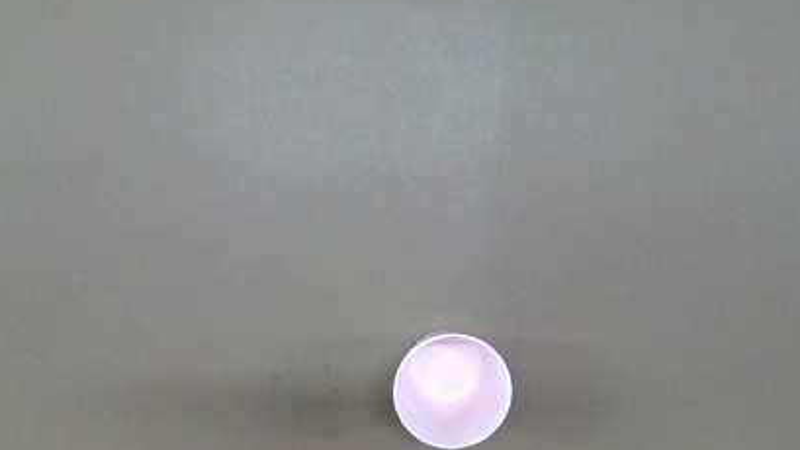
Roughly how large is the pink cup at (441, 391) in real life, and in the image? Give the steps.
Real size ≈ 8.1 cm
Edges: (394, 391), (511, 391)
Size in the image = 511 − 394 = 117 px
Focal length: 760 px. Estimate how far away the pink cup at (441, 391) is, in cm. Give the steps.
Depth = focal length × real size ÷ size in the image = 760 × 8.1 ÷ 117 = 52.6 cm
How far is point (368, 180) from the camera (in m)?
0.556
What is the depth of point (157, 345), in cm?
58.1
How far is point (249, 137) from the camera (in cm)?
55.5
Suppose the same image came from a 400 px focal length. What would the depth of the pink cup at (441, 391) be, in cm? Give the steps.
Depth = focal length × real size ÷ size in the image = 400 × 8.1 ÷ 117 = 27.7 cm
